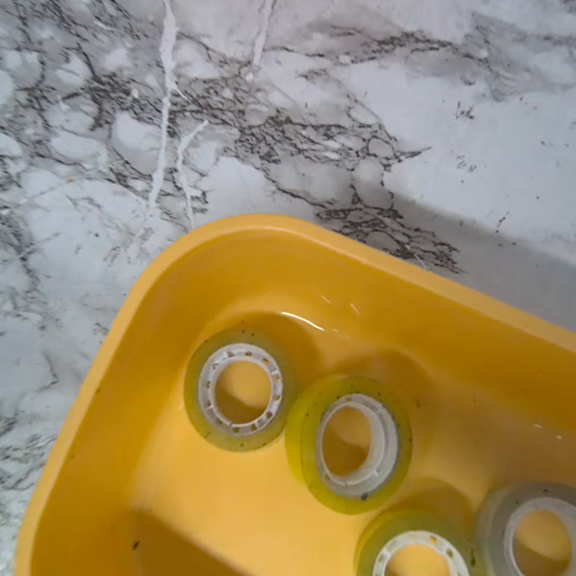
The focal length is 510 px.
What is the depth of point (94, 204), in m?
0.258
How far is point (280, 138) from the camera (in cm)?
25.4
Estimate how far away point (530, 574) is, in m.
0.206
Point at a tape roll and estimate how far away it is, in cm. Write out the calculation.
Pixel: (360, 489)
Endpoints: (286, 444), (412, 444)
Apparent size = 412 − 286 = 126 px
True size ≈ 5.0 cm
Depth = focal length × true size / apparent size = 510 × 5.0 / 126 = 20.2 cm
